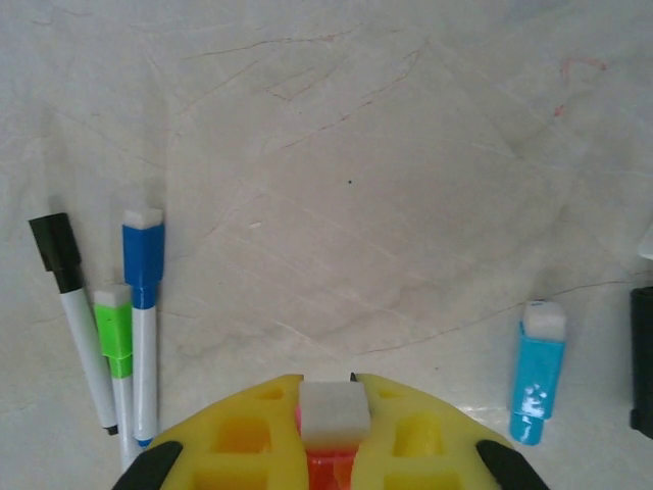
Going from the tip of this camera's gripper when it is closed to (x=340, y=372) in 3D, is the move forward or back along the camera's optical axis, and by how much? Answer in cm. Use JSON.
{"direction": "forward", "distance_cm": 5.3}

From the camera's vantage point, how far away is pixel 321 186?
13.2cm

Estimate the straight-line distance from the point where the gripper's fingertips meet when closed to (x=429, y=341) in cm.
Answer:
5.1

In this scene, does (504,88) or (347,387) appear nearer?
(347,387)

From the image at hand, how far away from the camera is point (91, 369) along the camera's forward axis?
0.608 feet

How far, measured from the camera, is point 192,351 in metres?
0.170

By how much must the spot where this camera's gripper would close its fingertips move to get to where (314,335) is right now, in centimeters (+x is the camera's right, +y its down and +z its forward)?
(-0.4, -0.3, 5.3)

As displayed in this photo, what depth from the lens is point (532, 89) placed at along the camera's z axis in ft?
0.343

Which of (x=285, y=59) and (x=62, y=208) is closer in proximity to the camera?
(x=285, y=59)

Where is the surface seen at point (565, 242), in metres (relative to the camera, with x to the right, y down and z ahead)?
(0.067, -0.001, 0.110)

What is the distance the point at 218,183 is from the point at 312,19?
63 millimetres

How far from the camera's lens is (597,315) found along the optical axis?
4.38 inches

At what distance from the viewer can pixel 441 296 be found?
0.413 feet

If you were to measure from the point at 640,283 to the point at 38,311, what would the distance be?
0.251 m

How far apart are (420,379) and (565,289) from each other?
5.3 centimetres

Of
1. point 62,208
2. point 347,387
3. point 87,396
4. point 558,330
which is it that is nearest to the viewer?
point 347,387

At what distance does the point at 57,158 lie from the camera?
17.3 centimetres

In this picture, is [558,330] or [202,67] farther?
[202,67]

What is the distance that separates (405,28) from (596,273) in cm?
8.6

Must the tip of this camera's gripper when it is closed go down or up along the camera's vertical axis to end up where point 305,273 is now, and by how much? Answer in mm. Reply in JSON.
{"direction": "up", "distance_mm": 26}

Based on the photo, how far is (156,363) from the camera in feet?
0.578

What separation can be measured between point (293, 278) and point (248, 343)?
1.41 inches

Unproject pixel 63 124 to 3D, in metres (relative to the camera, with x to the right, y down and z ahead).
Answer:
(-0.108, -0.051, 0.167)

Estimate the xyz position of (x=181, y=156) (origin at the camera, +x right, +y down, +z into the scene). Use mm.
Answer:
(-52, -33, 149)

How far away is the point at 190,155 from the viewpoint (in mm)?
147

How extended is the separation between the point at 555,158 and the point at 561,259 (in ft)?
0.092

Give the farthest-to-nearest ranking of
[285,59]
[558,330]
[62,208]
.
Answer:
[62,208], [285,59], [558,330]
